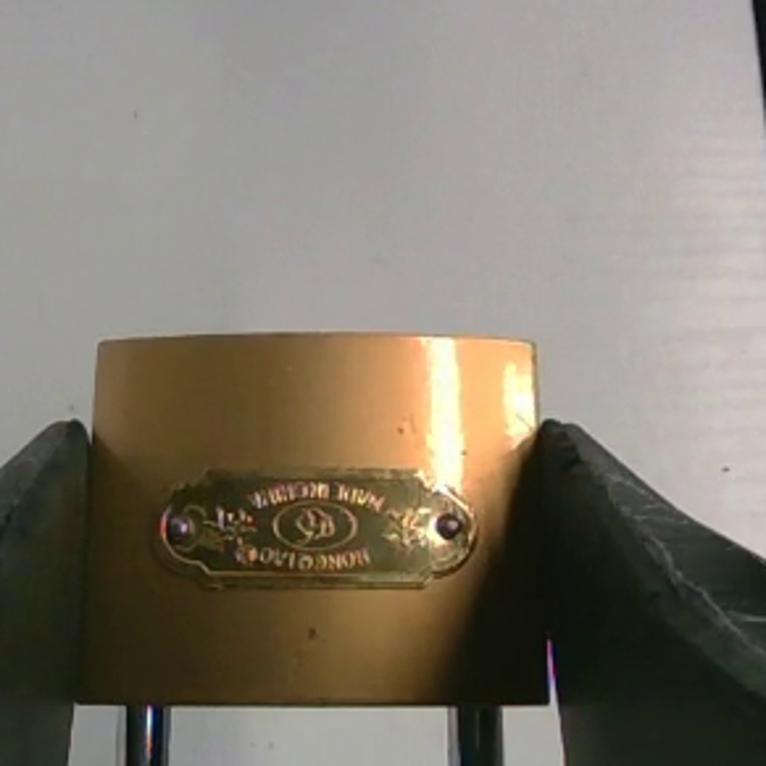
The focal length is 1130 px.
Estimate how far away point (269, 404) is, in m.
0.138
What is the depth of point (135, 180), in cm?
29.8
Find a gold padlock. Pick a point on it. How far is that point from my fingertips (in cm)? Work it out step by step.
Where the fingertips would meet: pixel (320, 447), depth: about 14.9 cm
Gold padlock: pixel (306, 551), depth: about 13.2 cm
Ahead = object depth - fingertip depth = 13.2 - 14.9 = -1.7 cm
Right of the fingertips: about -0.1 cm
Down from the fingertips: about 1.0 cm
Distance = sqrt(ahead^2 + right^2 + down^2) = sqrt((-1.7)^2 + (-0.1)^2 + 1.0^2) = 2.0 cm
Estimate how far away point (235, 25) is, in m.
0.307
